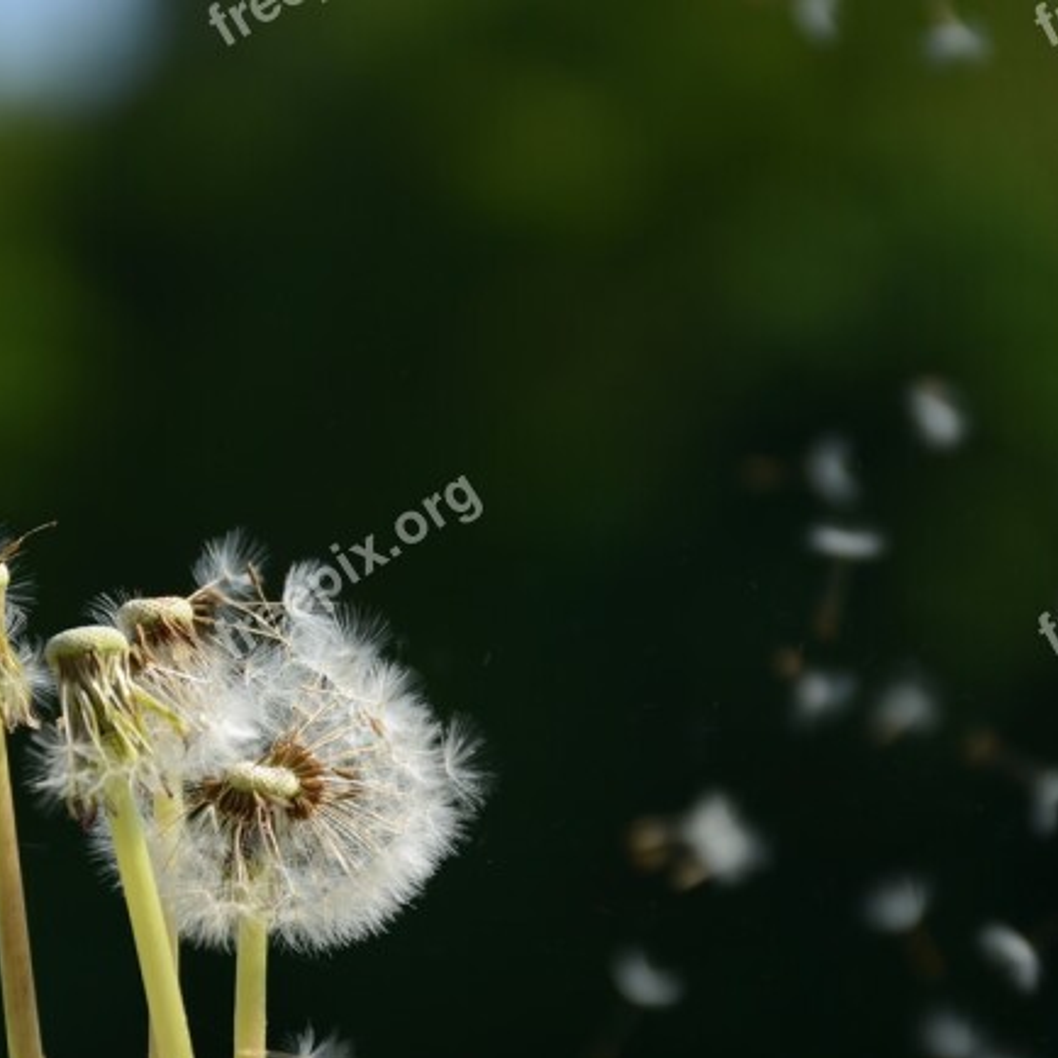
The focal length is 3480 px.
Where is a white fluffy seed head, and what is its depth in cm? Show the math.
Pixel: (313, 786)
Edge pixels: (274, 937), (362, 630)
Apparent size = √((362 − 274)² + (937 − 630)²) = 319 px
Actual size ≈ 4.2 cm
Distance from the camera = focal length × actual size ÷ apparent size = 3480 × 4.2 ÷ 319 = 45.8 cm
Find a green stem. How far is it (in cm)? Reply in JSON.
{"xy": [20, 1015], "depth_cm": 42.4}
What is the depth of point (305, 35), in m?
0.64
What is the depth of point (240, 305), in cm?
63.1
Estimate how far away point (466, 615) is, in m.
0.62
